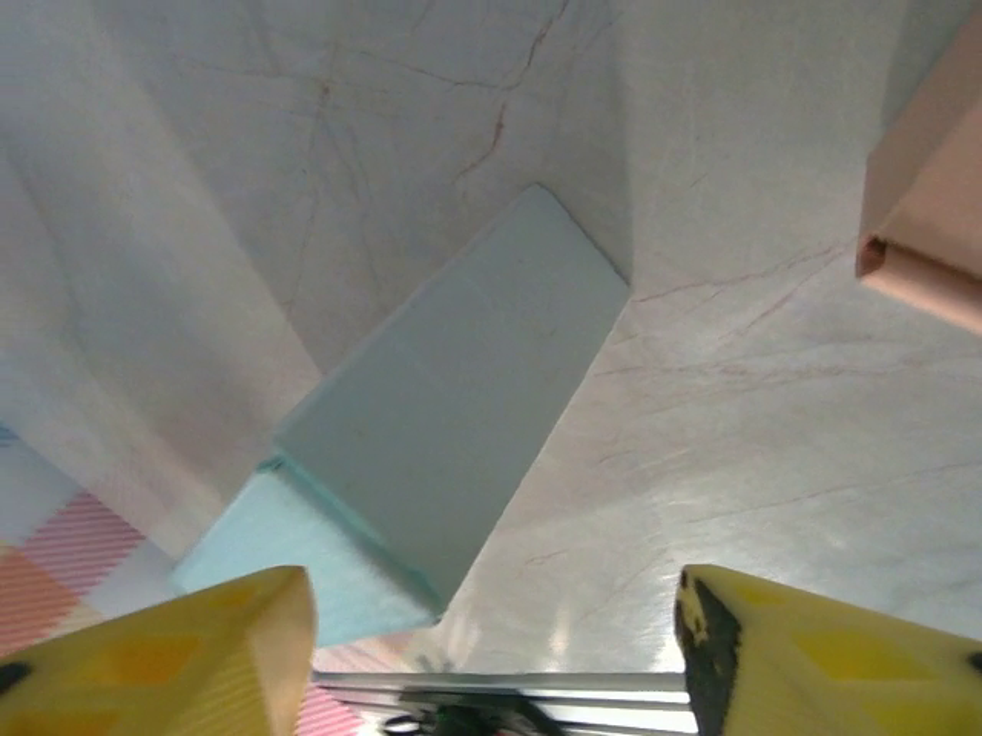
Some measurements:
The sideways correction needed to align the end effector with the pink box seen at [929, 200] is 6.1 cm to the right.
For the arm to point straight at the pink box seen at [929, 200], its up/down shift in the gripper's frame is 5.7 cm up.
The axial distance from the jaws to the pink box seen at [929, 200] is 1.9 cm.
